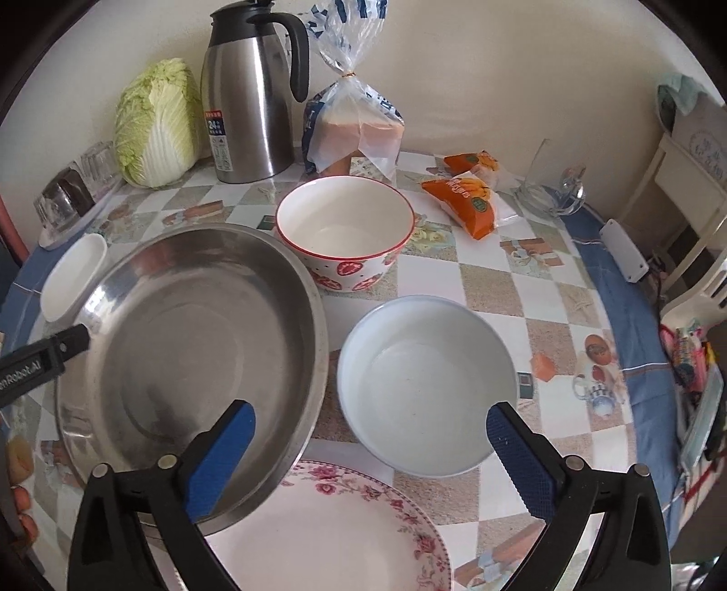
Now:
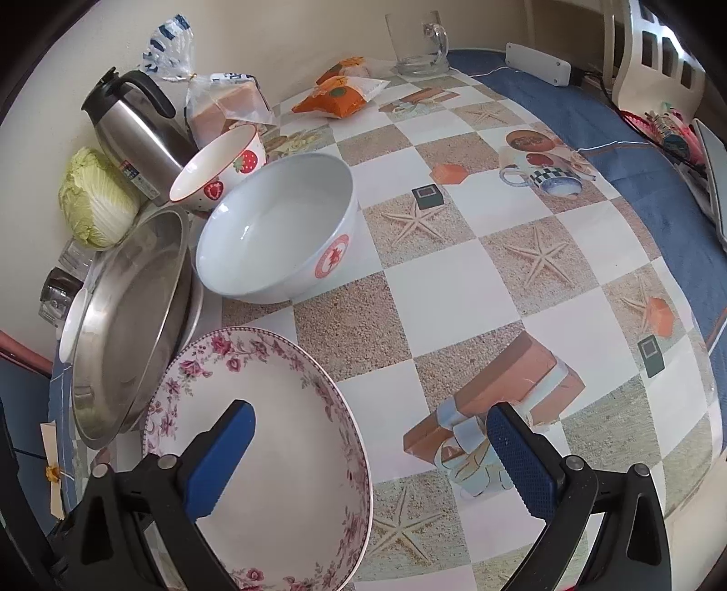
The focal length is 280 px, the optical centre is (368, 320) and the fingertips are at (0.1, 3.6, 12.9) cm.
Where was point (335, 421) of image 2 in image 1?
[422, 562]
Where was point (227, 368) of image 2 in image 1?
[315, 488]
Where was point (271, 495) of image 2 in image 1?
out of view
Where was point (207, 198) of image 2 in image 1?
[334, 270]
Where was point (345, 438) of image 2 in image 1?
[427, 574]
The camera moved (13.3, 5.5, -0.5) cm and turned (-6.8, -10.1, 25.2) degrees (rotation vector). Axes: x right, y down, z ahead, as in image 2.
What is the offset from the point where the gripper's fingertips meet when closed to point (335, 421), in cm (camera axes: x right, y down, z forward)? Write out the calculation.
Same point in image 1: (422, 562)
Lens distortion: too large to triangulate
Estimated depth ≈ 13.4 cm
Right of the camera ≈ -1.6 cm
Down from the camera ≈ 5.1 cm
From the fingertips = (right, down, depth) − fingertips = (-1.6, 5.1, 13.4) − (0.1, 3.6, 12.9) = (-1.7, 1.5, 0.5) cm
Between the fingers? maybe
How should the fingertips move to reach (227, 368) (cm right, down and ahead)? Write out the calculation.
Same point in image 1: (315, 488)
Lens distortion: too large to triangulate
Estimated depth ≈ 16.9 cm
Right of the camera ≈ -9.4 cm
Down from the camera ≈ 3.3 cm
From the fingertips = (right, down, depth) − fingertips = (-9.4, 3.3, 16.9) − (0.1, 3.6, 12.9) = (-9.5, -0.3, 4.0) cm
Between the fingers? no
